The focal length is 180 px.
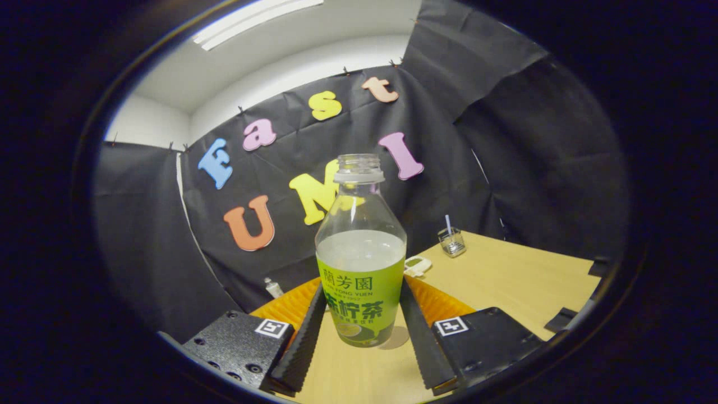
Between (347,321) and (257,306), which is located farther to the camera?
(257,306)

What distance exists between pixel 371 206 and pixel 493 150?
1.05 meters

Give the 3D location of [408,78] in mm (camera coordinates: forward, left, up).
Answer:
(941, -318, 1040)

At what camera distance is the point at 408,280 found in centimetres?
12.4

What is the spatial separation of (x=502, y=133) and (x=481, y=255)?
0.73 m

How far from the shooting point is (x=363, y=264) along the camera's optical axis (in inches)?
3.68

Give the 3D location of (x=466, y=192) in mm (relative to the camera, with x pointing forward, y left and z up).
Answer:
(921, -589, 90)

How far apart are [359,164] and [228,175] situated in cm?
110.9

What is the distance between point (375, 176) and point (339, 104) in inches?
42.56

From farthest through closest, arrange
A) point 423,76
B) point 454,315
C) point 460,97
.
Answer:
point 423,76 → point 460,97 → point 454,315

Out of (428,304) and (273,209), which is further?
(273,209)

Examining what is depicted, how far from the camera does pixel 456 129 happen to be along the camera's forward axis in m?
0.93

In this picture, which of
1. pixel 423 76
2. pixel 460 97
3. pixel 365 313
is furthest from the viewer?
pixel 423 76

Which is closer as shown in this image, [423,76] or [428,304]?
[428,304]

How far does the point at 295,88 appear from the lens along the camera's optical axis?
898mm

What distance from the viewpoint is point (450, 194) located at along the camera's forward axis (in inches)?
36.32

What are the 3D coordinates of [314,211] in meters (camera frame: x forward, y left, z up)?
(0.892, 0.248, -0.031)

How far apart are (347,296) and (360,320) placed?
0.03 metres

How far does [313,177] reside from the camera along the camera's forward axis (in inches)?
35.87

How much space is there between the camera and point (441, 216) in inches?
35.91

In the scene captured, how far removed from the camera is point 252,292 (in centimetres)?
77.2

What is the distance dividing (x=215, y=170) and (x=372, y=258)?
1.23 m

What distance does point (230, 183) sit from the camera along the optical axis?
0.84m
